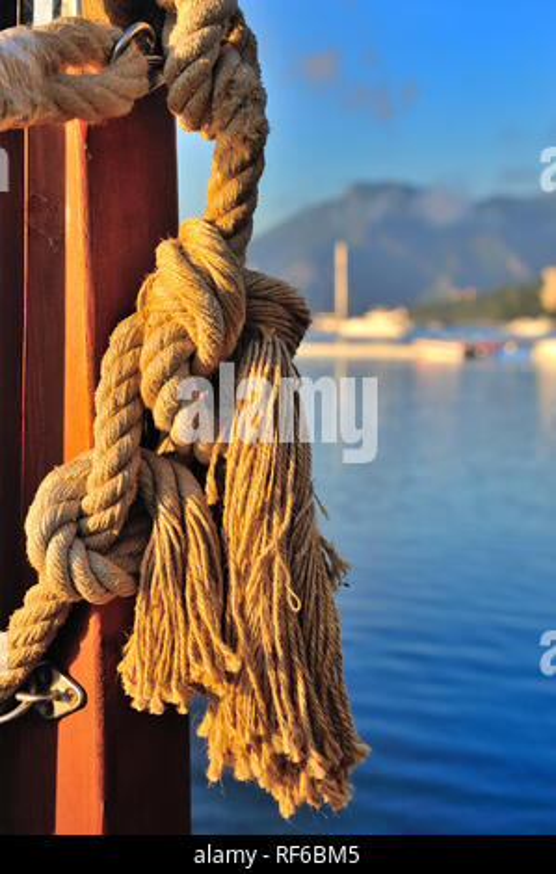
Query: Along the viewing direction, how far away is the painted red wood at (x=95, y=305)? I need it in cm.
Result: around 135.4 cm
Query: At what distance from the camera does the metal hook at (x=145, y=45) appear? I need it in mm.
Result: around 1351 mm
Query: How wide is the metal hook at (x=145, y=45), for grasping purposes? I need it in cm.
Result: around 3.8 cm
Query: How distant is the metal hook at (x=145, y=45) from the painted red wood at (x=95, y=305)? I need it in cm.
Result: around 21.2 cm
